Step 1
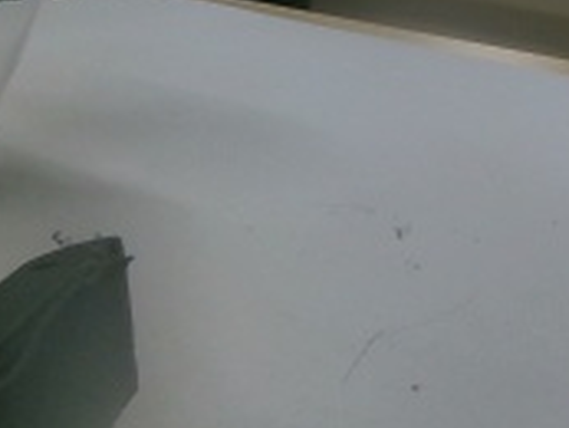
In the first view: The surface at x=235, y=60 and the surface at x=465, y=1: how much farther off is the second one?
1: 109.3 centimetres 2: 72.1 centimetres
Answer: 1: 109.3 centimetres
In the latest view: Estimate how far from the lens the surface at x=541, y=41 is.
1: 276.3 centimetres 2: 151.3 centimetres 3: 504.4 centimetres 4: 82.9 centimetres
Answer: 2: 151.3 centimetres
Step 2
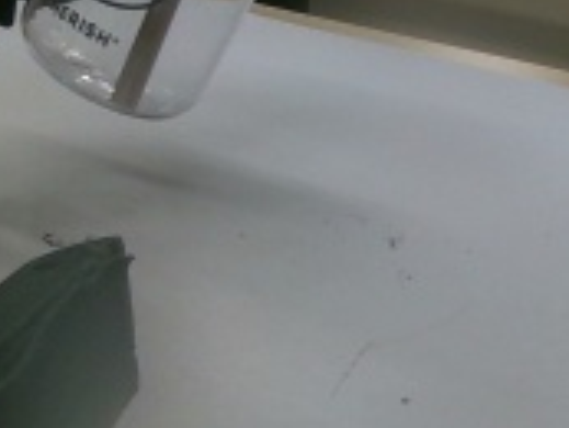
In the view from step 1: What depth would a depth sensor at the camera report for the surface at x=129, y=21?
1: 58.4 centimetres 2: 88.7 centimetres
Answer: 1: 58.4 centimetres
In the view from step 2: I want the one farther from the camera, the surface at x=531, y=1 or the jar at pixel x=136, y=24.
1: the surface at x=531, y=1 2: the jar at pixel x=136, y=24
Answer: 1: the surface at x=531, y=1
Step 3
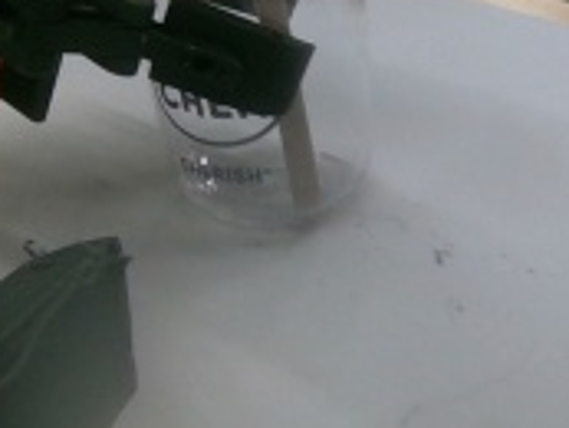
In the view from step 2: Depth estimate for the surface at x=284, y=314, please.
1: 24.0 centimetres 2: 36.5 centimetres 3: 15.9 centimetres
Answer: 1: 24.0 centimetres
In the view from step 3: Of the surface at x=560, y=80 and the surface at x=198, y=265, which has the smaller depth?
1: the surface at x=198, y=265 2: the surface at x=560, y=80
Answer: 1: the surface at x=198, y=265
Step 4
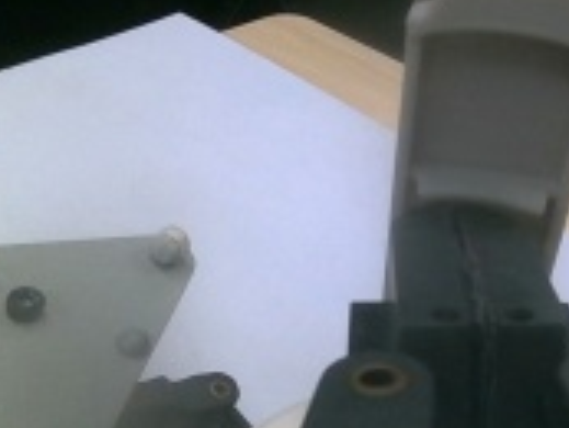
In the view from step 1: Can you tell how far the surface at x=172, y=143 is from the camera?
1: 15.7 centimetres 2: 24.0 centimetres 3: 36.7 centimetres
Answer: 3: 36.7 centimetres
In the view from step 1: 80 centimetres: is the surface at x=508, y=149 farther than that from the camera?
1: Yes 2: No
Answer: 2: No
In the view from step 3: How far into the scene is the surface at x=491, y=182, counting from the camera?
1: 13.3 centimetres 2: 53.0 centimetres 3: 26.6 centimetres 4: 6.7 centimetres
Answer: 3: 26.6 centimetres
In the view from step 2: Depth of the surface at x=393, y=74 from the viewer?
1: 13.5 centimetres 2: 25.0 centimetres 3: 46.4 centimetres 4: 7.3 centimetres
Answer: 3: 46.4 centimetres
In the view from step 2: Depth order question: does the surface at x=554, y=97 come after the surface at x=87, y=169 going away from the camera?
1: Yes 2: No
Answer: 1: Yes
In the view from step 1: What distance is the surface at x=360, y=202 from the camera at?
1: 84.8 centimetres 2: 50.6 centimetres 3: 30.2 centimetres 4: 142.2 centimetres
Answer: 3: 30.2 centimetres
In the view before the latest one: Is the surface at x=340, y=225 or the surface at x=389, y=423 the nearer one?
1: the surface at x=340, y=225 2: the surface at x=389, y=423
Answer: 2: the surface at x=389, y=423
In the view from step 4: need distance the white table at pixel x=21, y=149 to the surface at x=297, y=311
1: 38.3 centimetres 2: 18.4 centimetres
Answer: 2: 18.4 centimetres
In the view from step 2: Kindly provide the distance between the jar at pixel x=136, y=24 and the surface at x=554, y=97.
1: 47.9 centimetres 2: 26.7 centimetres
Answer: 2: 26.7 centimetres
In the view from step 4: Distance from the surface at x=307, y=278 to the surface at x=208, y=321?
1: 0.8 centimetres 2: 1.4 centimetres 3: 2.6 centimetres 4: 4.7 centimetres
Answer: 4: 4.7 centimetres
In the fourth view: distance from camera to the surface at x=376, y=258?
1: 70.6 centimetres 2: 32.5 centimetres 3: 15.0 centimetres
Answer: 2: 32.5 centimetres
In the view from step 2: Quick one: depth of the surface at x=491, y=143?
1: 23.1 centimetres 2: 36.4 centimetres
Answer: 2: 36.4 centimetres
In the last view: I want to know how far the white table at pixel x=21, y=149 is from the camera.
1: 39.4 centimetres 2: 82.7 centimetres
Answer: 1: 39.4 centimetres
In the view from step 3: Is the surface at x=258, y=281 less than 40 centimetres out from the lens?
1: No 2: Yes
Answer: 2: Yes
